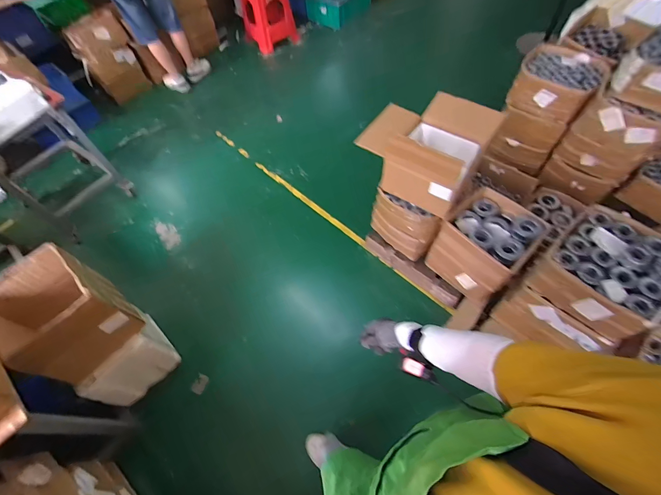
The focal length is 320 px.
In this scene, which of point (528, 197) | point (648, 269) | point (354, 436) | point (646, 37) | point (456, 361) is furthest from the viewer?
point (354, 436)

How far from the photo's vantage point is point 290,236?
2259mm

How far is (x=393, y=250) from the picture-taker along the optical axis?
168.5 centimetres

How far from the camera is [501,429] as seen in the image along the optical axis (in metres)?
0.304

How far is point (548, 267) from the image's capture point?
1.068m

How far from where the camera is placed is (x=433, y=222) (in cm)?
138.9

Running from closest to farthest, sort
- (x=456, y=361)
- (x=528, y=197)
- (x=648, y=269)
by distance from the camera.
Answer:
(x=456, y=361), (x=648, y=269), (x=528, y=197)

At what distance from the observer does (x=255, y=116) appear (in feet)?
7.943

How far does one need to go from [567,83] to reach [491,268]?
1099mm

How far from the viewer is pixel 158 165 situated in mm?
2177

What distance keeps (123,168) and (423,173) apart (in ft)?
6.501

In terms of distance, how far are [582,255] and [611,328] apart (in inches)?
10.02

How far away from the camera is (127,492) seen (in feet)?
3.924

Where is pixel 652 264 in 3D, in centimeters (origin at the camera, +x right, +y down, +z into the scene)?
(105.3, 5.7, 104.6)

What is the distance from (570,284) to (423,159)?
0.639m

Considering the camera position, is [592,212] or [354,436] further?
[354,436]

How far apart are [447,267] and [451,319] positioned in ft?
0.931

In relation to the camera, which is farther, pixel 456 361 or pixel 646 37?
pixel 646 37

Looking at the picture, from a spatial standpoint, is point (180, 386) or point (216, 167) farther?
point (216, 167)

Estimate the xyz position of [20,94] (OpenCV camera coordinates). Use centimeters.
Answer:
(-132.9, -65.5, 136.9)

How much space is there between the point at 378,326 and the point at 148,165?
2.117 m

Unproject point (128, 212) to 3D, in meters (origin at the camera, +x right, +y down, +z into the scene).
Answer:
(-1.252, -0.215, 1.978)

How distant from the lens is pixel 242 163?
2203 mm
